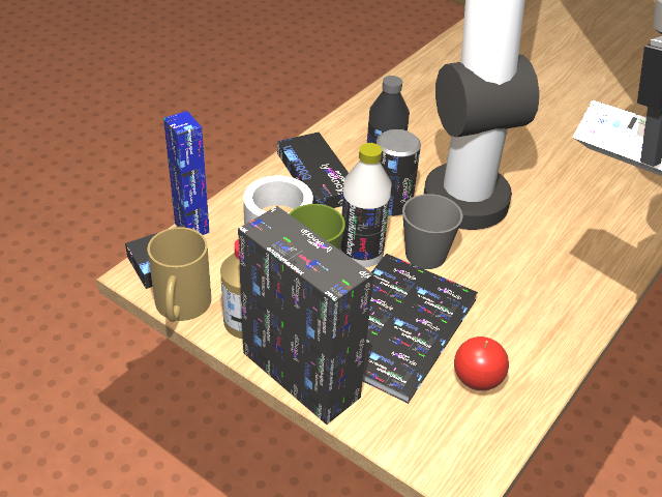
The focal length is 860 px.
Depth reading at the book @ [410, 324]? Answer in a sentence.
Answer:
The distance from the camera to the book @ [410, 324] is 1.14 meters.
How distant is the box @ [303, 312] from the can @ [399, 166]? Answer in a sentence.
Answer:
The distance from the can @ [399, 166] to the box @ [303, 312] is 0.39 meters.
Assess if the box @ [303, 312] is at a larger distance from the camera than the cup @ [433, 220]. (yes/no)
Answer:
No.
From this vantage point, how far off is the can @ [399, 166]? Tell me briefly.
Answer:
The can @ [399, 166] appears at a camera distance of 1.26 meters.
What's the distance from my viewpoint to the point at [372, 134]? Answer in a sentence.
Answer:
From the viewpoint of this photo, the point at [372, 134] is 1.33 meters away.
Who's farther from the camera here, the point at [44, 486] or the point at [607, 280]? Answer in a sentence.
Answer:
Between the point at [44, 486] and the point at [607, 280], the object deeper in the scene is the point at [44, 486].
